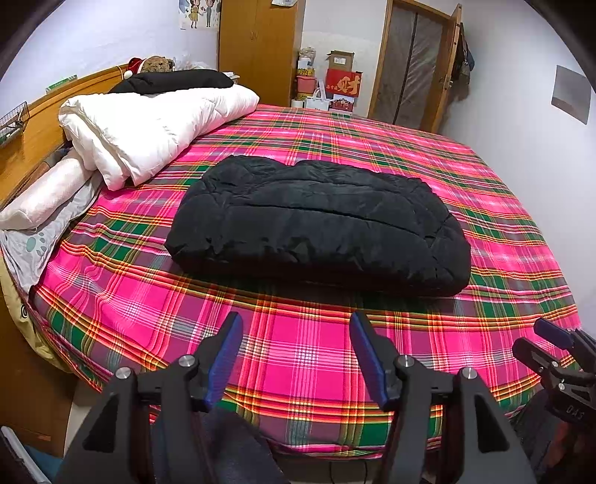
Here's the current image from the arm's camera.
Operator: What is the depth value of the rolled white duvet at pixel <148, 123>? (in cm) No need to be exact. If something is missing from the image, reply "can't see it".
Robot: 50
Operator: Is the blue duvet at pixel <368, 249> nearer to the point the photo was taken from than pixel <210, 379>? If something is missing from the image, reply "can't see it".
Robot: can't see it
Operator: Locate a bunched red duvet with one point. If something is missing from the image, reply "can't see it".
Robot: can't see it
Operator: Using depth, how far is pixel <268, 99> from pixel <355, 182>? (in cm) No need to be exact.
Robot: 229
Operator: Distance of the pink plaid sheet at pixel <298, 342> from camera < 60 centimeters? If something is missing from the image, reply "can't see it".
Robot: Yes.
